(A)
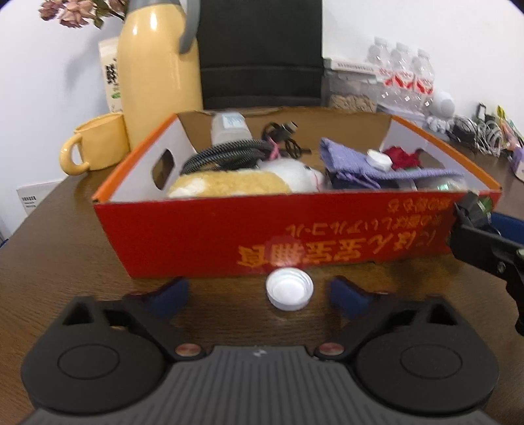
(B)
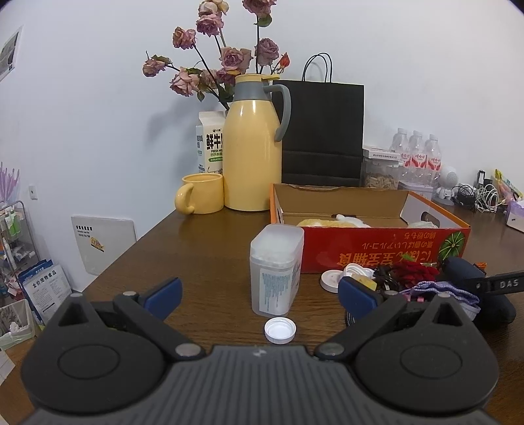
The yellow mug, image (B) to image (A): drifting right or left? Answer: left
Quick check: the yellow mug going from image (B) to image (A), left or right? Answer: left
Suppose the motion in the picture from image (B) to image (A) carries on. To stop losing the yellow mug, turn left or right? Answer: left
